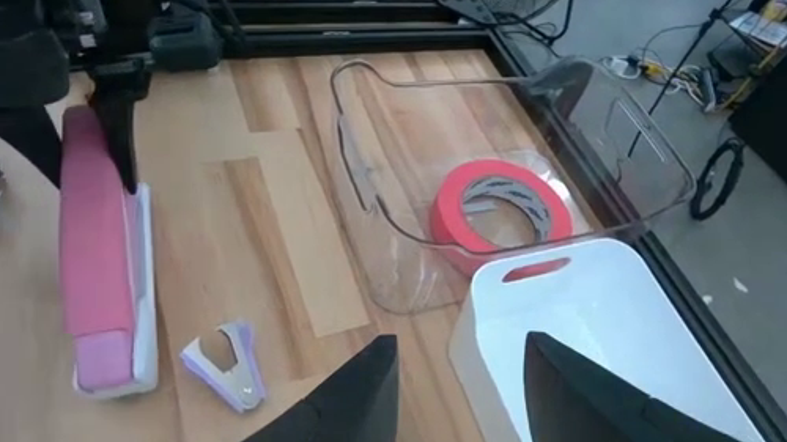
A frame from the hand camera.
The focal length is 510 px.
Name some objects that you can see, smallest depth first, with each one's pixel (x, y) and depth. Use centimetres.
red tape roll: [507, 181], 45.6 cm
clear plastic bin: [403, 125], 50.3 cm

